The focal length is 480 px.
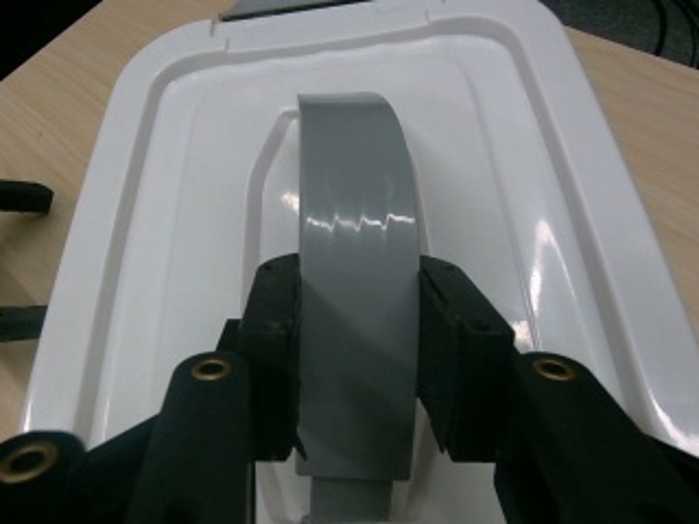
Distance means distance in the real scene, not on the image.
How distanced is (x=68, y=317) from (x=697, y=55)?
1.430 metres

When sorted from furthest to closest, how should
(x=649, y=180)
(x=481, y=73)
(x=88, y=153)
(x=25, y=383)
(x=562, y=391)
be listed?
(x=88, y=153), (x=649, y=180), (x=25, y=383), (x=481, y=73), (x=562, y=391)

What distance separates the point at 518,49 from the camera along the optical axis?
6.55 inches

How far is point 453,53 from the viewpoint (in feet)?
0.570

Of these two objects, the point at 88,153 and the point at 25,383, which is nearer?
the point at 25,383

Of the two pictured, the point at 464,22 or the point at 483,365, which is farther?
the point at 464,22

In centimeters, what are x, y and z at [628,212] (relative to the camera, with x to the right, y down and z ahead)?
(6.6, -1.2, 11.9)

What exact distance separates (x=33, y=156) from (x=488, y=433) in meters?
0.396

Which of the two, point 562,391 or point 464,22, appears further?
point 464,22

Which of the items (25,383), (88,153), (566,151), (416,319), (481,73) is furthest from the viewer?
(88,153)

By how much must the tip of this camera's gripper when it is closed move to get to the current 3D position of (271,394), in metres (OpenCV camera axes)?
(-0.012, 0.013, -0.043)

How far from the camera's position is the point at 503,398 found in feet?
0.240

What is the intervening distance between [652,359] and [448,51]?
125 mm

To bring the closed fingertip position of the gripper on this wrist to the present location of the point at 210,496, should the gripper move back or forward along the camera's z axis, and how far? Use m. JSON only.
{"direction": "back", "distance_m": 0.068}

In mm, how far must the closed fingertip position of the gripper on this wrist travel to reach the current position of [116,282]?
90

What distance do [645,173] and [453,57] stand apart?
18.3 centimetres

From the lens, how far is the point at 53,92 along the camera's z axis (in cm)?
37.8

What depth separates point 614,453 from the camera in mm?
53

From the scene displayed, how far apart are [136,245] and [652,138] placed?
0.995 feet

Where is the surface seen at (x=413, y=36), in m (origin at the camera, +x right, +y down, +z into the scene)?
(0.023, -0.083, 0.177)

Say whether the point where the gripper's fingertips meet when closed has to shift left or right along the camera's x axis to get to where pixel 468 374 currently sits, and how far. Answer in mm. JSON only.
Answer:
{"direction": "right", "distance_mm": 17}

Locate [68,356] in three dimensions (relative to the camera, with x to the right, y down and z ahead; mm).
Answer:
(-86, 29, 139)

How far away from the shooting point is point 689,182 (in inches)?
11.32

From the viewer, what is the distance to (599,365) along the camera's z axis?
0.341ft

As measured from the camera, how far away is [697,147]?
297mm

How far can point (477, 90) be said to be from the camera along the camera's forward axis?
165 millimetres

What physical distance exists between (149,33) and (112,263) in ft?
1.073
